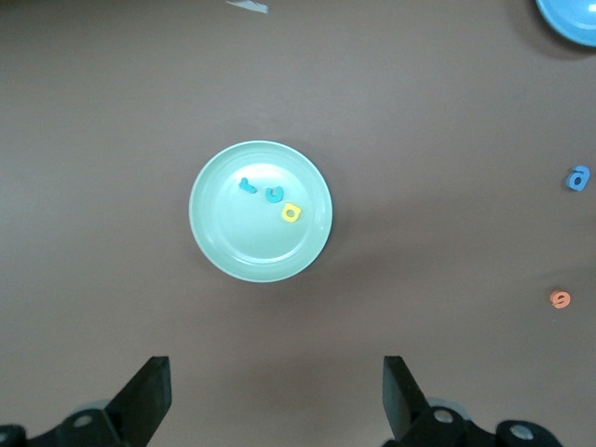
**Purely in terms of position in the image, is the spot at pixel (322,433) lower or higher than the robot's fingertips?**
lower

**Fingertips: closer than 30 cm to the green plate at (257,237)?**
no

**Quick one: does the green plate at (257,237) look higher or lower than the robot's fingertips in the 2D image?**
higher

